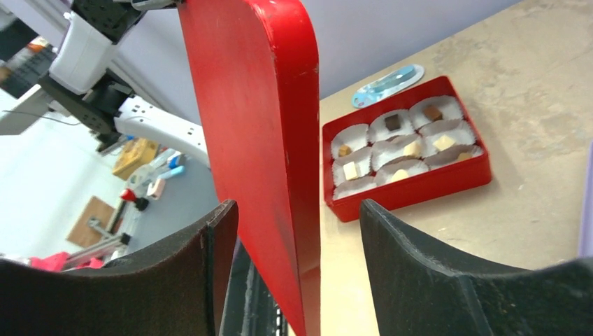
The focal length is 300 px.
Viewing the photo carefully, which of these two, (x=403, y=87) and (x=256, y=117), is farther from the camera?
(x=403, y=87)

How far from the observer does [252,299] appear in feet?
1.72

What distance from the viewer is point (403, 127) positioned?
1.864ft

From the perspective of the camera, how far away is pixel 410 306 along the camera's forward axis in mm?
82

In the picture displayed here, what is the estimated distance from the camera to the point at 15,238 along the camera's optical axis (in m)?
2.31

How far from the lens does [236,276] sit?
0.57 m

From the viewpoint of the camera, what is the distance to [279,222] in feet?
0.44

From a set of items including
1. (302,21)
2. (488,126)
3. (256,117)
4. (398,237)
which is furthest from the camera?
(488,126)

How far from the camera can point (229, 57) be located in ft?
0.43

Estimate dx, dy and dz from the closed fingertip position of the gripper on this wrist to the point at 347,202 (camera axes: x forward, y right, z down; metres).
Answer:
(0.330, 0.073, 0.031)

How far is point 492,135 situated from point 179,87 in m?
0.74

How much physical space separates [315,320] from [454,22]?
2.497 ft

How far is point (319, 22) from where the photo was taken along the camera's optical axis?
0.70m

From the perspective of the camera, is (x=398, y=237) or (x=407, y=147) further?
(x=407, y=147)

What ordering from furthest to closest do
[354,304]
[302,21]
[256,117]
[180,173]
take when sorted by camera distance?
[180,173] > [354,304] > [256,117] > [302,21]

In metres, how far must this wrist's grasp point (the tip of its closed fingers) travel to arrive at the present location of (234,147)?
0.06

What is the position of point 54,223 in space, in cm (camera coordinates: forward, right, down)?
(251.2, -207.1, 42.2)

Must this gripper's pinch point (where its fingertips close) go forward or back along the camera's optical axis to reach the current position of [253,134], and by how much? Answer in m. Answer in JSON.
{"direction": "back", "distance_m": 0.021}

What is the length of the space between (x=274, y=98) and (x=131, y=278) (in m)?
0.06

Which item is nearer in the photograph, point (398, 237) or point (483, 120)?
point (398, 237)

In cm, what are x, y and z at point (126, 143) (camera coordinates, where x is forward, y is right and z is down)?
(137.7, -80.0, -13.7)

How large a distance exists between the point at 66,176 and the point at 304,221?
3281mm

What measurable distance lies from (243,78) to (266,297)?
46.8 centimetres

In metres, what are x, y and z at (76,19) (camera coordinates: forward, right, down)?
(0.376, -0.283, -0.193)

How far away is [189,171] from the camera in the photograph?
918 millimetres

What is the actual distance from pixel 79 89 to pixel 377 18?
0.61 metres

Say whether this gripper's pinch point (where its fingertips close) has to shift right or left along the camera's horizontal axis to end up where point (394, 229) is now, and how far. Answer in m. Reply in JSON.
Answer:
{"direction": "right", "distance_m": 0.032}
